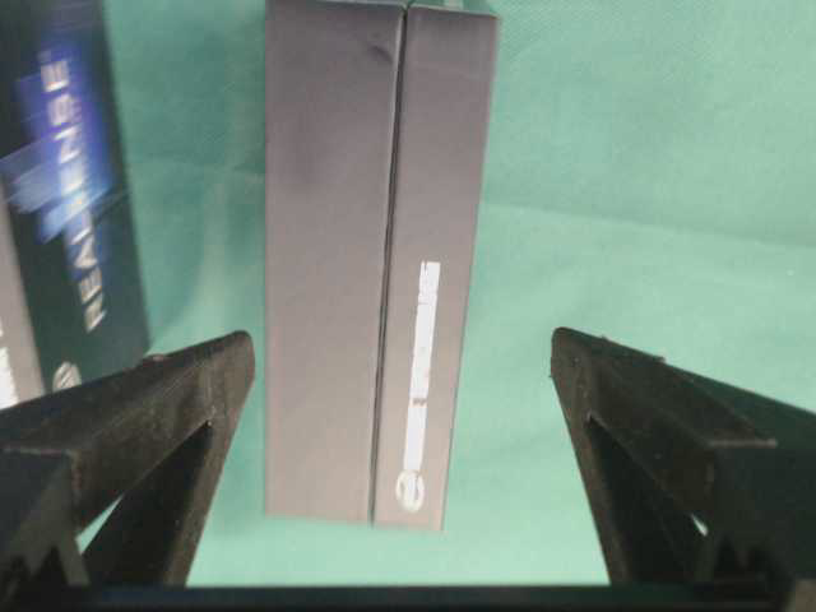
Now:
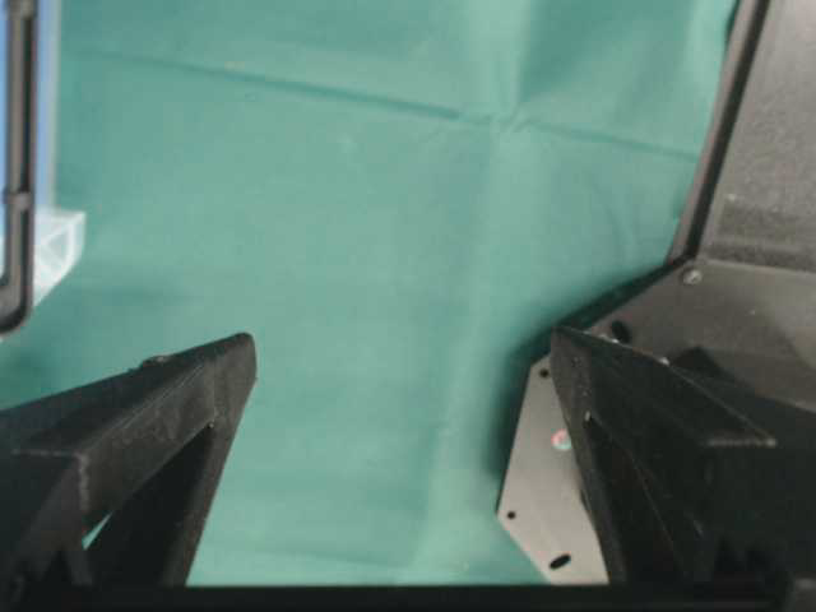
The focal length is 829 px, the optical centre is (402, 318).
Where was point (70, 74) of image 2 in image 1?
out of view
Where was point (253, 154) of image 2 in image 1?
out of view
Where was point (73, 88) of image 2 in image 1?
out of view
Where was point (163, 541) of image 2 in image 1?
on the gripper
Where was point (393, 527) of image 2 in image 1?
out of view
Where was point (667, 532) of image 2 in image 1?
on the gripper
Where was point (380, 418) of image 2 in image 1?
out of view
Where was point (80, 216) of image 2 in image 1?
out of view
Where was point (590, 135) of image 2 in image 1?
out of view
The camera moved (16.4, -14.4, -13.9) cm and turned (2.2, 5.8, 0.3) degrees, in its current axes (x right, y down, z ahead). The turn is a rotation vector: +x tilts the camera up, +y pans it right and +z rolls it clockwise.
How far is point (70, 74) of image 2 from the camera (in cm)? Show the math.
In image 1: out of view, so can't triangulate
Estimated depth: about 35.6 cm
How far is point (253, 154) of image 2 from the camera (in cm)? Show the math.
In image 1: out of view, so can't triangulate
Estimated depth: about 37.1 cm
